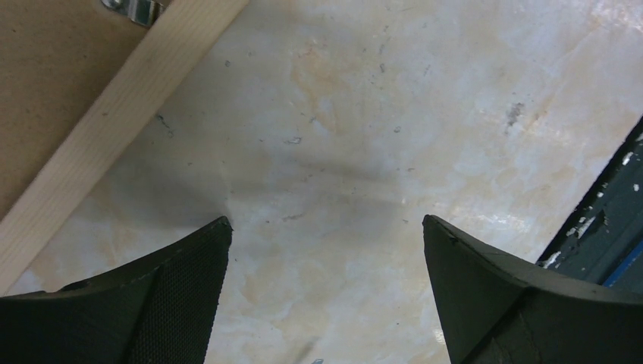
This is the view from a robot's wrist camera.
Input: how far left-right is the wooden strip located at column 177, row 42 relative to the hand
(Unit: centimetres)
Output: Left 4.9 cm
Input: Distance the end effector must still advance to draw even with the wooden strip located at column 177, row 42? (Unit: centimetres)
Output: About 2.2 cm
